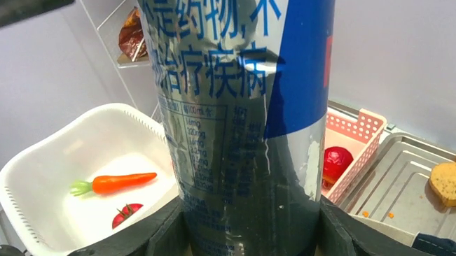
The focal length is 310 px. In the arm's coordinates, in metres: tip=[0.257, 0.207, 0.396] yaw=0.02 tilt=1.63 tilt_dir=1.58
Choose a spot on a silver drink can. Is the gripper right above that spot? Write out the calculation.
Silver drink can: at (239, 46)
Going straight down, the gripper lands: below the image
Offset right in the image ≈ 0.012 m
Offset up in the image ≈ -0.023 m, after correcting for the viewing angle (in raw pixels, the point is above the landing spot)
Image right, in the arm's axes = (cos(yaw), sin(yaw)) = (cos(0.02), sin(0.02)) = (1.000, 0.020)
Image up, in the arm's axes = (-sin(yaw), cos(yaw)) = (-0.020, 1.000)
Move = offset right × image right + offset up × image up = 0.012 × (1.000, 0.020) + (-0.023) × (-0.020, 1.000) = (0.012, -0.023) m
New position = tip + move = (0.257, 0.207) + (0.012, -0.023) = (0.269, 0.184) m
Length of the move = √(0.012² + (-0.023)²) = 0.026 m
Lined up (within 0.02 m)? 0.026 ≥ 0.02, so no
